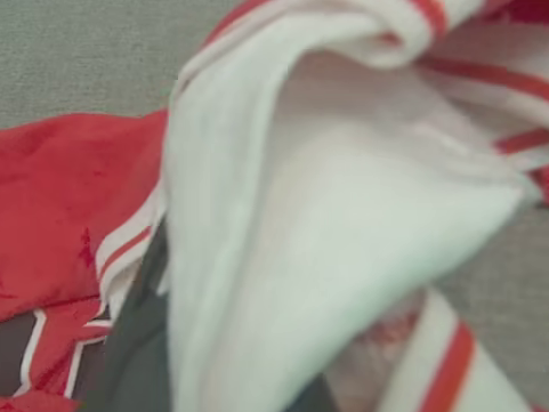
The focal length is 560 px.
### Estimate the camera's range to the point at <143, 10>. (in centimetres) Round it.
Roughly 26 cm.

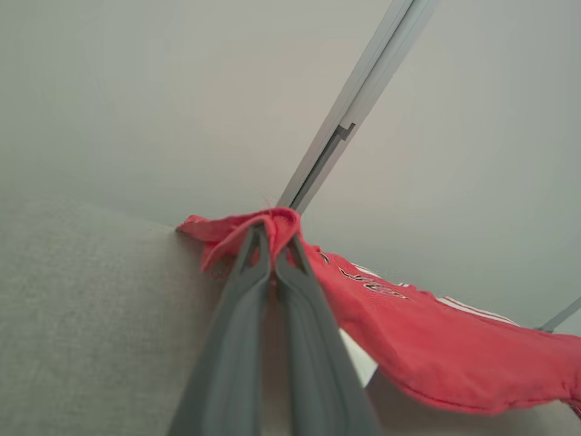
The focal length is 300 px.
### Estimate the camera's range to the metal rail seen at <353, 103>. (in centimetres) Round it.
Roughly 53 cm.

